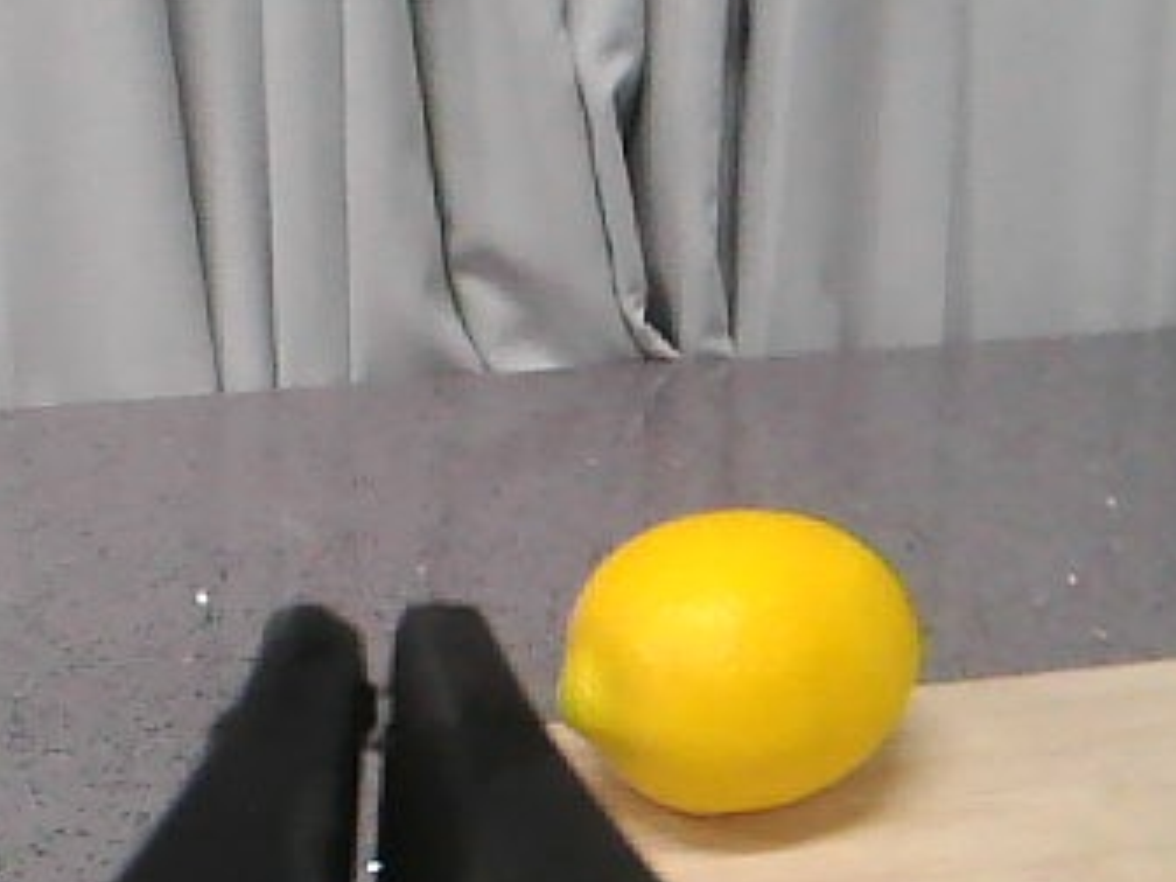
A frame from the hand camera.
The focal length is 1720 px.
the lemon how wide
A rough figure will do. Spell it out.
Eight centimetres.

